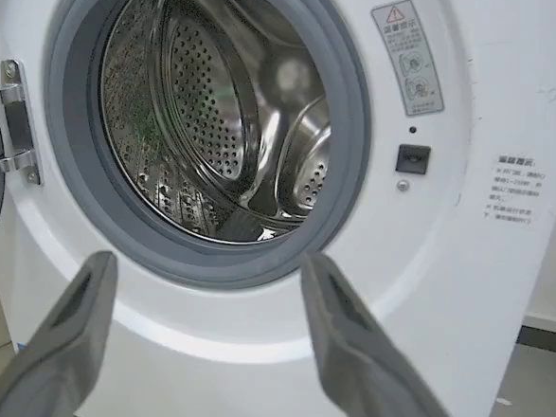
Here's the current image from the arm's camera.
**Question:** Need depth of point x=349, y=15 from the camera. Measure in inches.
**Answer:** 13.9

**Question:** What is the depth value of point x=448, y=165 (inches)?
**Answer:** 14.4

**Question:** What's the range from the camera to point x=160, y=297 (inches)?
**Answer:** 20.3

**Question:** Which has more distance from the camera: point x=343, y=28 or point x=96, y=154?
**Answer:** point x=96, y=154

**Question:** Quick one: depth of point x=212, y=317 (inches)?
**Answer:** 19.7

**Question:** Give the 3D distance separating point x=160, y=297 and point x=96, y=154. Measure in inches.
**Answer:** 7.3

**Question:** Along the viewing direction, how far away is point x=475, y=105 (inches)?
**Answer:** 13.1

